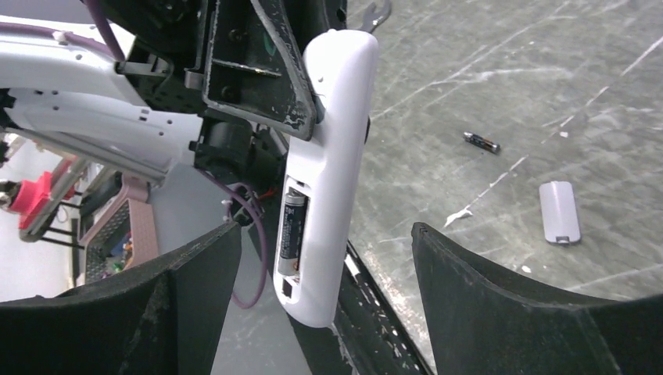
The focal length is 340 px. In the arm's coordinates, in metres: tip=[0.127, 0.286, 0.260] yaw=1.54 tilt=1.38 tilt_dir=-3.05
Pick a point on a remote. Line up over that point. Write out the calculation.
Remote: at (336, 133)
Where the gripper would land: (330, 231)
Offset right in the image ≈ 0.018 m
Offset up in the image ≈ 0.035 m
Image right, in the arm's axes = (cos(yaw), sin(yaw)) = (cos(1.54), sin(1.54)) = (0.031, 1.000)
Image up, in the arm's axes = (-sin(yaw), cos(yaw)) = (-1.000, 0.031)
Move = offset right · image right + offset up · image up = 0.018 · (0.031, 1.000) + 0.035 · (-1.000, 0.031) = (-0.034, 0.019) m
New position = tip + move = (0.127, 0.286) + (-0.034, 0.019) = (0.093, 0.305) m
Length of the move = √((-0.034)² + 0.019²) = 0.039 m
Lined up before moving (within 0.02 m)? 0.039 ≥ 0.02, so no
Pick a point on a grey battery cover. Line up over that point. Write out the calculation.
Grey battery cover: at (560, 212)
Where the gripper would land: (330, 231)
Offset right in the image ≈ 0.094 m
Offset up in the image ≈ 0.070 m
Image right, in the arm's axes = (cos(yaw), sin(yaw)) = (cos(1.54), sin(1.54)) = (0.031, 1.000)
Image up, in the arm's axes = (-sin(yaw), cos(yaw)) = (-1.000, 0.031)
Move = offset right · image right + offset up · image up = 0.094 · (0.031, 1.000) + 0.070 · (-1.000, 0.031) = (-0.067, 0.096) m
New position = tip + move = (0.127, 0.286) + (-0.067, 0.096) = (0.060, 0.382) m
Length of the move = √((-0.067)² + 0.096²) = 0.117 m
Lined up before moving (within 0.02 m)? 0.117 ≥ 0.02, so no
